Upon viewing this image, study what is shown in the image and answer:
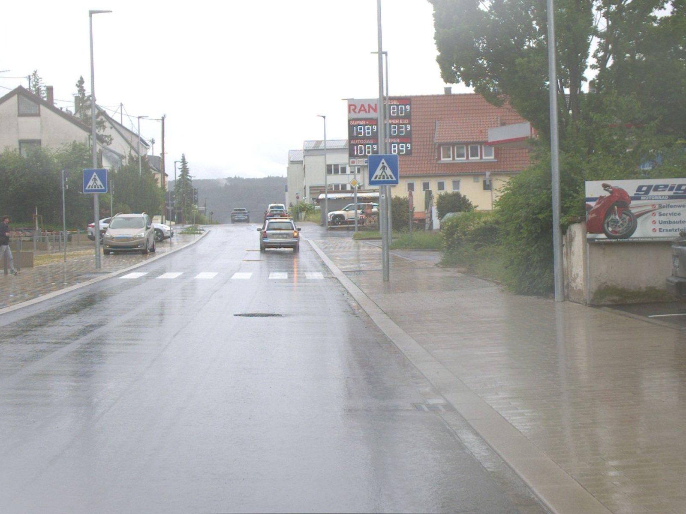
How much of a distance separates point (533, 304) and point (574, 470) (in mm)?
15358

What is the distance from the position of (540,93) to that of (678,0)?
4.26 meters

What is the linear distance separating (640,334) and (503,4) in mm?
15255

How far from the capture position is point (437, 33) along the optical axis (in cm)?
3570

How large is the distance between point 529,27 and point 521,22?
0.84ft

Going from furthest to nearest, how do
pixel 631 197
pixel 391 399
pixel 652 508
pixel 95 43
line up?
pixel 95 43, pixel 391 399, pixel 631 197, pixel 652 508

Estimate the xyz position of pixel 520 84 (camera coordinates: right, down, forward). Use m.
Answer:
(4.64, -4.49, 38.47)

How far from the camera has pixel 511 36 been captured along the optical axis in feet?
122

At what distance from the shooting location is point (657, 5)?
123ft

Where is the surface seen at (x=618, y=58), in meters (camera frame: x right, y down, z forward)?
(7.02, -5.04, 37.62)

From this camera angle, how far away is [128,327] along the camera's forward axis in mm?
45765

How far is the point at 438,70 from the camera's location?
35.6 meters

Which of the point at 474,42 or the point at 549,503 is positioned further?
the point at 474,42

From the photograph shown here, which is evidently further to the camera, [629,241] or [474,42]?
[474,42]

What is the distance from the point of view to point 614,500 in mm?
8184

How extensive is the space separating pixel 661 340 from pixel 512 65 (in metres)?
15.5

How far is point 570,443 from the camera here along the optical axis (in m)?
10.2

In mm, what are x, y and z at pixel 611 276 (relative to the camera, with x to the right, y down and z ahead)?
(4384, 307, 24075)

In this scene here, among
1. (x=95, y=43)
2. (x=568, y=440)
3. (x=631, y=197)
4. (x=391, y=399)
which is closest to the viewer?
(x=568, y=440)

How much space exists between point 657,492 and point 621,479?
0.36 meters

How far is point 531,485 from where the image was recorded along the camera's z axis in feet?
28.8

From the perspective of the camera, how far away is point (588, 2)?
37558 millimetres
